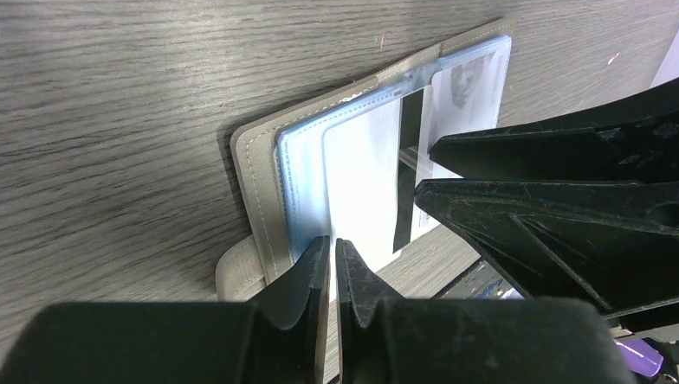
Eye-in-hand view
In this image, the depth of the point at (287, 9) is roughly 104mm.
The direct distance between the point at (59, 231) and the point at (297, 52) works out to 78mm.
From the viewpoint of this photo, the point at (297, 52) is 112mm away.
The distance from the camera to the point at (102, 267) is 98mm.
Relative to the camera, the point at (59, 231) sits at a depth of 87mm.
